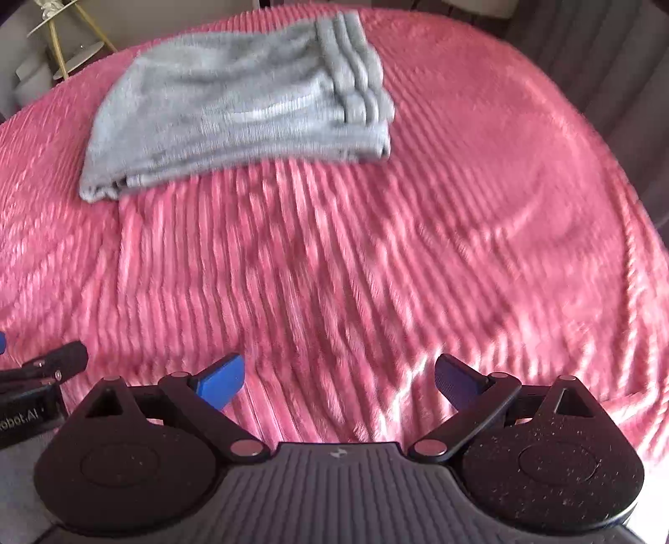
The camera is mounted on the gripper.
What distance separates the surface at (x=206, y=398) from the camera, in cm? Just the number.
9.3
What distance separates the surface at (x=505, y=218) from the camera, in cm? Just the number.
25.3
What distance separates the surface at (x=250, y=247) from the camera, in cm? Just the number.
23.9
